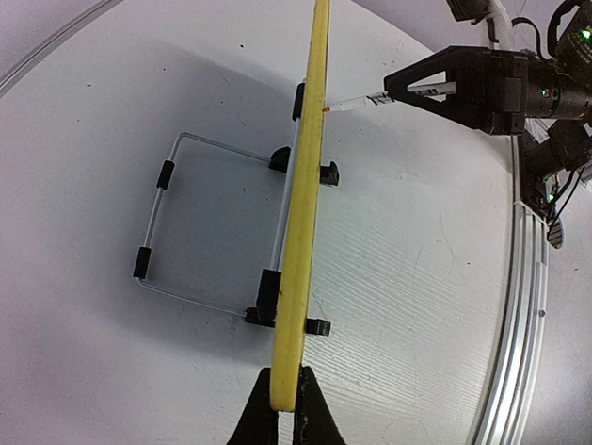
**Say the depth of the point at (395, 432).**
268 millimetres

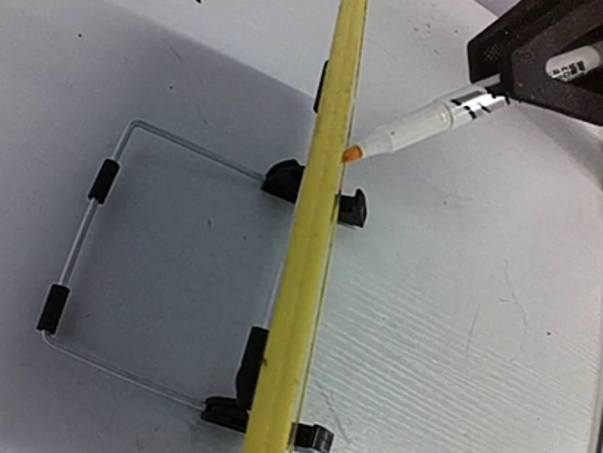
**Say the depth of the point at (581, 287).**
426 millimetres

